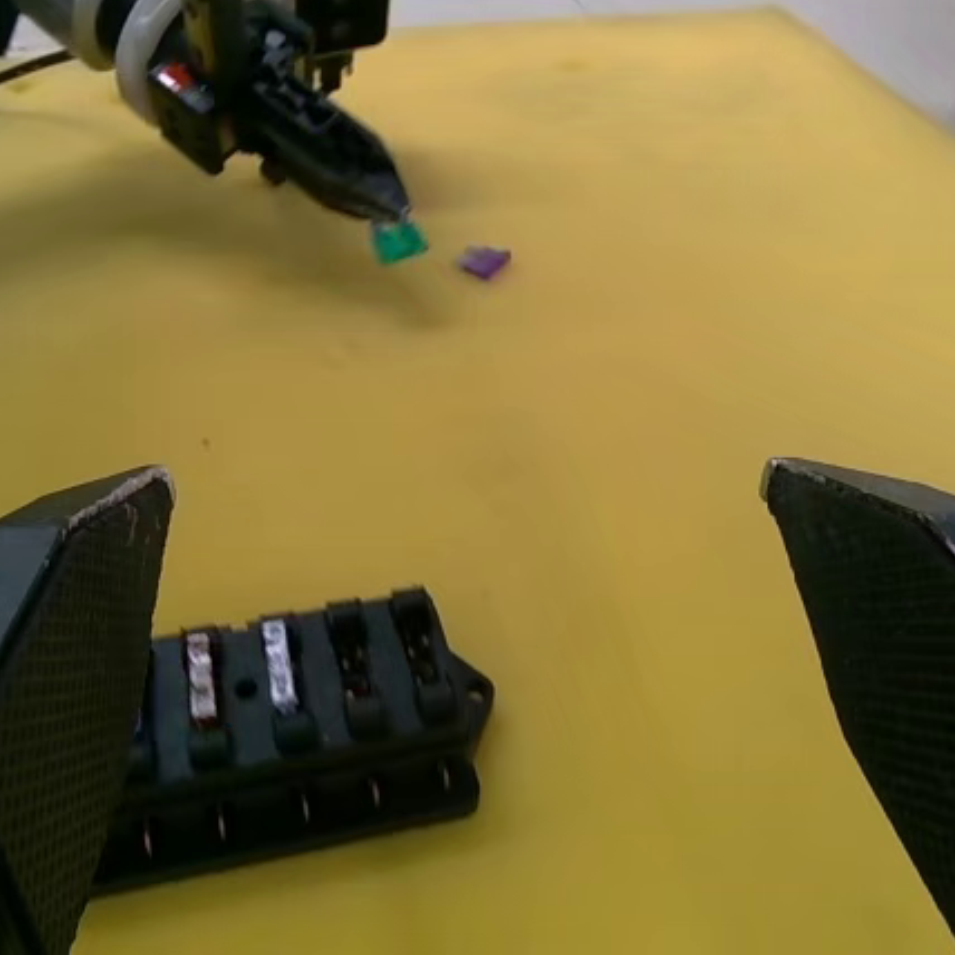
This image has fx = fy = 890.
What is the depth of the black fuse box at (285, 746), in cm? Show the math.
Actual size ≈ 4.7 cm
Edge pixels: (258, 620), (307, 849)
Size in the image = √((307 − 258)² + (849 − 620)²) = 234 px
Distance = focal length × actual size / size in the image = 890 × 4.7 / 234 = 17.9 cm
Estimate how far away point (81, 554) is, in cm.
7.6
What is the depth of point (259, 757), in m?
0.174
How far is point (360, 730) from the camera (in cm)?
17.6
